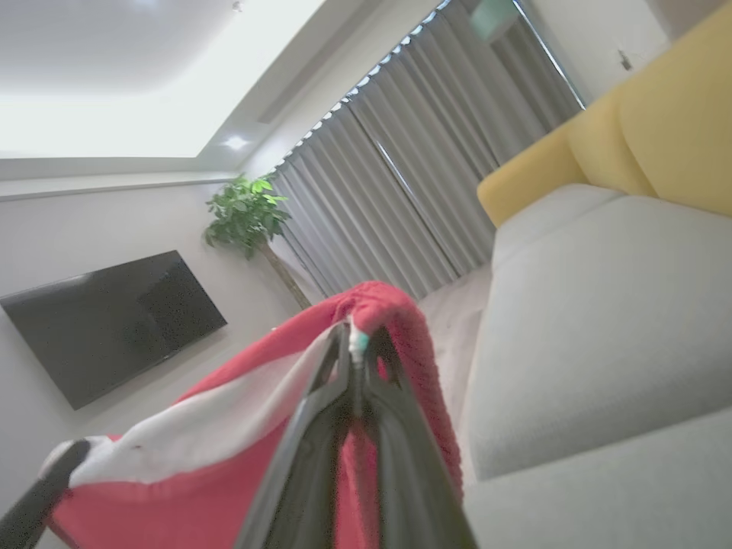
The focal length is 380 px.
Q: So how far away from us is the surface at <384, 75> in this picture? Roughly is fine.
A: 3.5m
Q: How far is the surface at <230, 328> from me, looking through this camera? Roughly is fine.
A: 3.0m
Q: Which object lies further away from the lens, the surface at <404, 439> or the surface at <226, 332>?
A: the surface at <226, 332>
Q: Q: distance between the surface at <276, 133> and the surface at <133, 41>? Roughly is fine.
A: 1.6m
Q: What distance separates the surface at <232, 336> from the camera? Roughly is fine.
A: 2.9m
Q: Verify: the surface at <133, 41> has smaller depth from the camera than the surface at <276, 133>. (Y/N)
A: Y
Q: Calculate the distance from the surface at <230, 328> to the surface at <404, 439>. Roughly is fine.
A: 3.1m
